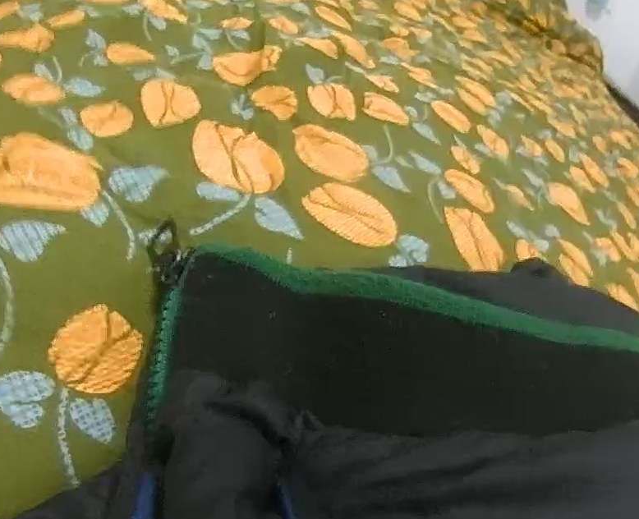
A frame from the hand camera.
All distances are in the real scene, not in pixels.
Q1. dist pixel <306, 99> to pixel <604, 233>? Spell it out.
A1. Twenty-six centimetres.

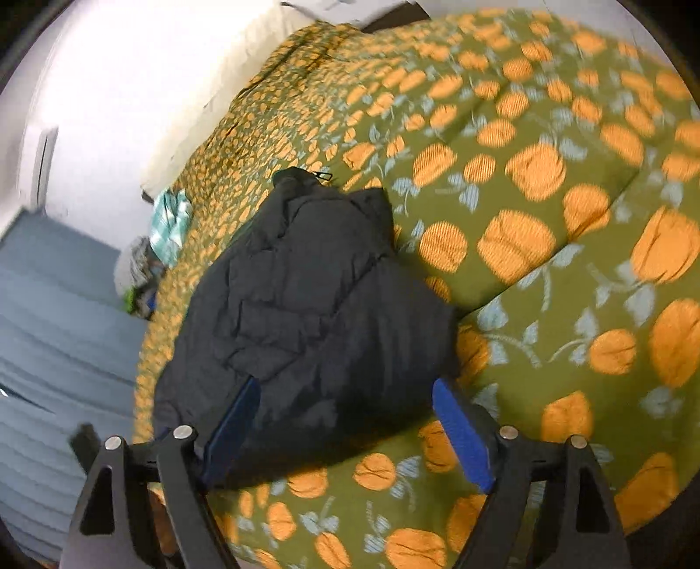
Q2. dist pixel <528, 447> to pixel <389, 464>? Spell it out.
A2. Eleven centimetres.

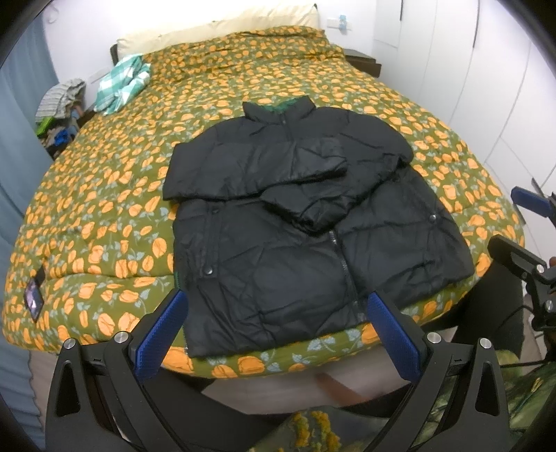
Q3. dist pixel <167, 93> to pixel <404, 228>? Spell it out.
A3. One hundred fourteen centimetres.

